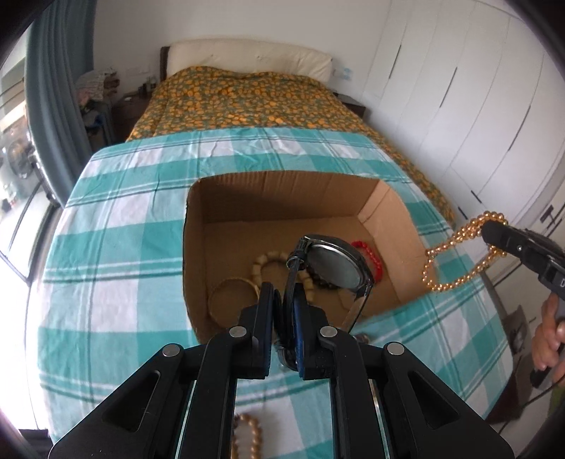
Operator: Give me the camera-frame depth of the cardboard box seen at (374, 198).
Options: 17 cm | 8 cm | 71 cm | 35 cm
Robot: 35 cm
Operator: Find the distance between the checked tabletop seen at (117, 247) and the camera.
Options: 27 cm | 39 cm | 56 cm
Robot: 27 cm
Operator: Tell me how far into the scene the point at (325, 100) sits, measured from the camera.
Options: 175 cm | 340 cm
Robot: 175 cm
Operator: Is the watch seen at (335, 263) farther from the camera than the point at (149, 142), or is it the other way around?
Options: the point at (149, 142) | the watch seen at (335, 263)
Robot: the point at (149, 142)
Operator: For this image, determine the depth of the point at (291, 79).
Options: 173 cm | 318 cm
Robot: 173 cm
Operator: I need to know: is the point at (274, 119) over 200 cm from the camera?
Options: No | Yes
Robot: No
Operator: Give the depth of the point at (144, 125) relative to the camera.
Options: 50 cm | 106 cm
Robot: 106 cm
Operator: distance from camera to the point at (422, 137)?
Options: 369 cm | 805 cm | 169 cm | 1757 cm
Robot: 169 cm
